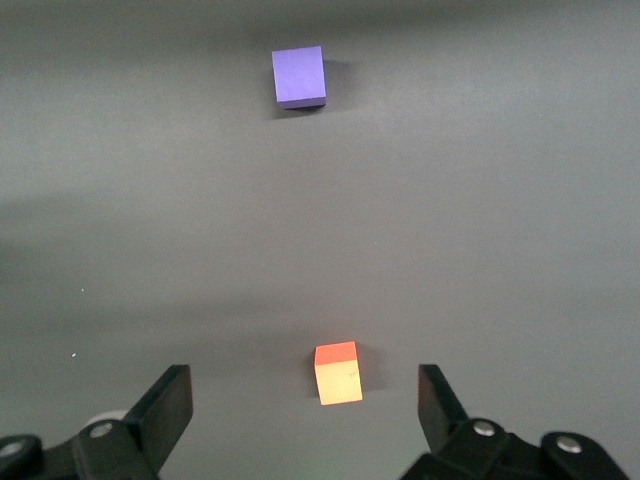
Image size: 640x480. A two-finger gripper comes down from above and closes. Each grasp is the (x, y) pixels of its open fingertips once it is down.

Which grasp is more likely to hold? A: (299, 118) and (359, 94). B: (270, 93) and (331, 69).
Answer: B

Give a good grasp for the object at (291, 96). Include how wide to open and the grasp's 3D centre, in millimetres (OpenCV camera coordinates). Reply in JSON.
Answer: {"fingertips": [[269, 84], [331, 77]], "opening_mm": 81, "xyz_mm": [-28, -207, 498]}

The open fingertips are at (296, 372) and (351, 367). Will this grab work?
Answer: No

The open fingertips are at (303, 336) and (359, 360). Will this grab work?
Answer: No

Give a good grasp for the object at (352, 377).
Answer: [[311, 375], [365, 368]]

